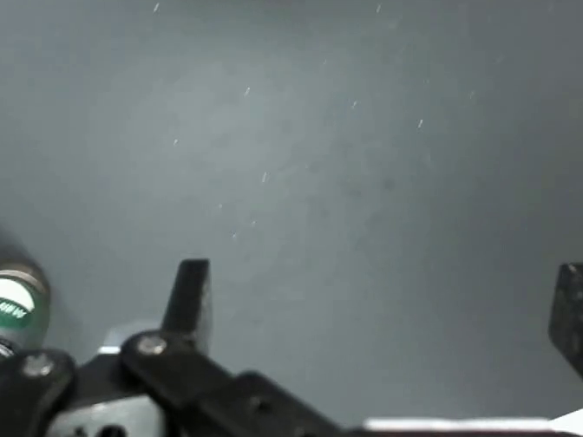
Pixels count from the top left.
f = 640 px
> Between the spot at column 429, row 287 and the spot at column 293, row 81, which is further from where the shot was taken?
spot at column 429, row 287
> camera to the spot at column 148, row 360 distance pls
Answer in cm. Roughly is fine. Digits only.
11
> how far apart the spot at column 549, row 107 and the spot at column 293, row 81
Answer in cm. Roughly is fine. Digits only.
21
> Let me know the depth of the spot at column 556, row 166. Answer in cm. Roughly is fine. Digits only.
54
